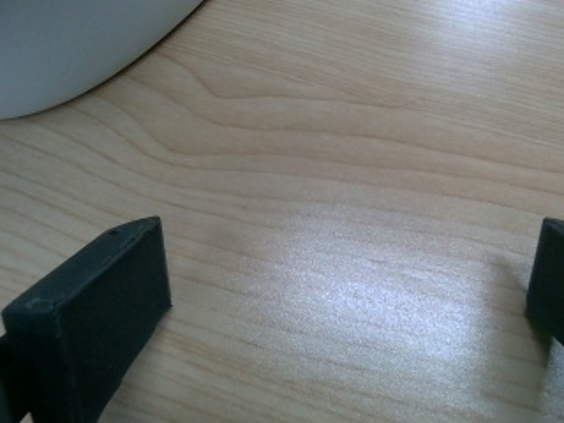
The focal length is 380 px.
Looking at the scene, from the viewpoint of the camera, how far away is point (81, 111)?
0.430 feet

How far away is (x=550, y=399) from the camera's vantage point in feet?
0.271

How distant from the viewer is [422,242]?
10.2cm

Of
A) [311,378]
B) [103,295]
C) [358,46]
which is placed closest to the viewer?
[103,295]

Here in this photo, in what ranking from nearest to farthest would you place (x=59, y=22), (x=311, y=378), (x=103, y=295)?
1. (x=103, y=295)
2. (x=311, y=378)
3. (x=59, y=22)

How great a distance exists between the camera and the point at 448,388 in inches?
3.37

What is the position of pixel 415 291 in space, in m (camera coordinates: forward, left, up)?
(0.096, -0.034, -0.021)

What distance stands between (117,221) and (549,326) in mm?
111

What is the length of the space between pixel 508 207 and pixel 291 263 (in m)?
0.064

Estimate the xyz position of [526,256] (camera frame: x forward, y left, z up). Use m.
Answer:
(0.098, -0.066, -0.012)

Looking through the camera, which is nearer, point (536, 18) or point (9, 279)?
point (9, 279)

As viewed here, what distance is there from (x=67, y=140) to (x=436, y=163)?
4.54 inches

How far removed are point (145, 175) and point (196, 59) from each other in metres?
0.049

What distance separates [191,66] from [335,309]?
0.097m

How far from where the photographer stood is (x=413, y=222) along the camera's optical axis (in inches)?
4.13

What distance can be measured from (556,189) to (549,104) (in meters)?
0.033

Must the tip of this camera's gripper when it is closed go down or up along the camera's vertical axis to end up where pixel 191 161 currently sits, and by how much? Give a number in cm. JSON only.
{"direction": "up", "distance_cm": 2.2}

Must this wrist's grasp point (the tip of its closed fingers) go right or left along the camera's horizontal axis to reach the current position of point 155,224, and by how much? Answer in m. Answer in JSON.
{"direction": "left", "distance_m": 0.045}

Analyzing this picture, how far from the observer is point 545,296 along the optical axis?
0.075 metres

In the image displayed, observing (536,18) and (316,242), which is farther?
(536,18)

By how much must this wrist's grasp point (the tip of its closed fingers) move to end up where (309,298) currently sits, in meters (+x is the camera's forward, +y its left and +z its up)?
(-0.013, 0.011, -0.016)

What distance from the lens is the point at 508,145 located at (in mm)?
114

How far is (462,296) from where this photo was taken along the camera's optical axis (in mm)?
95

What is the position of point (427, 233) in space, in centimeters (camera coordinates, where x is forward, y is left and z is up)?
(10.3, -4.0, -0.6)

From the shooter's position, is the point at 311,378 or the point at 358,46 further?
the point at 358,46

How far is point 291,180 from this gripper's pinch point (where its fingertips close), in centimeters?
2.2

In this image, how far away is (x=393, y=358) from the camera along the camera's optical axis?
3.53 inches
